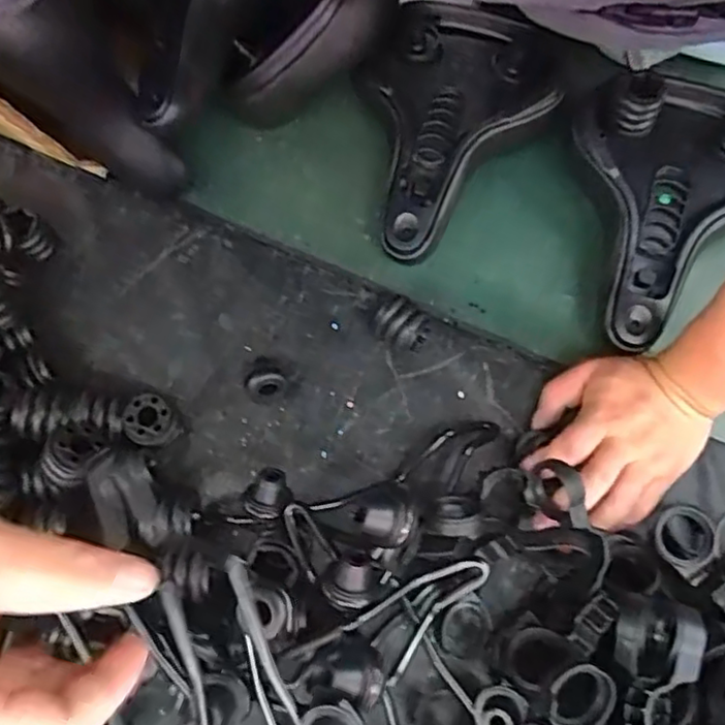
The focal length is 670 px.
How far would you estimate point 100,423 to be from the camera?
1.604 feet

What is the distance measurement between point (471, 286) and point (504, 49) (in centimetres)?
21.5

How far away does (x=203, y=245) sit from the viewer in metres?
0.585

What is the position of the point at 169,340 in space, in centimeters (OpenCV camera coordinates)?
(-15.8, -1.8, 55.1)

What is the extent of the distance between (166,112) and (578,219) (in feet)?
1.157

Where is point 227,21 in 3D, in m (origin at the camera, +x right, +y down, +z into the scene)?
(-0.107, -0.273, 0.548)

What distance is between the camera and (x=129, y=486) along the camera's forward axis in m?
0.477

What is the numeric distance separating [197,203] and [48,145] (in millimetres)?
128

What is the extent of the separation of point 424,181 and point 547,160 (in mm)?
124

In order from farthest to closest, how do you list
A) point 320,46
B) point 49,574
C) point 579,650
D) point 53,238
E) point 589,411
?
point 53,238, point 320,46, point 589,411, point 579,650, point 49,574

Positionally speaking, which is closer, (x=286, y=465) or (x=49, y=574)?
(x=49, y=574)

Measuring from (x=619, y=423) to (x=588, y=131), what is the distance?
245 mm

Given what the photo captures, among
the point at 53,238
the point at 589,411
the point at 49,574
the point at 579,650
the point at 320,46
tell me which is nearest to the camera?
the point at 49,574

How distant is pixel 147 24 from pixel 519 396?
42.6 centimetres

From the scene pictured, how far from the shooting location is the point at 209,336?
1.816 feet

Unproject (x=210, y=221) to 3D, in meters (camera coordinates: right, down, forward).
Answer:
(-0.135, -0.125, 0.602)

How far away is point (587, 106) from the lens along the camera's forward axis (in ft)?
1.796

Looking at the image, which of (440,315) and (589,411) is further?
(440,315)

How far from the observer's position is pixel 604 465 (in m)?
0.453

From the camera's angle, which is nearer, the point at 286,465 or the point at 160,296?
the point at 286,465

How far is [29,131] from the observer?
52.0cm

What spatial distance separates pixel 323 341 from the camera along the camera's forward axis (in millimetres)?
547

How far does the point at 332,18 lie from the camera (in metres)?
0.513
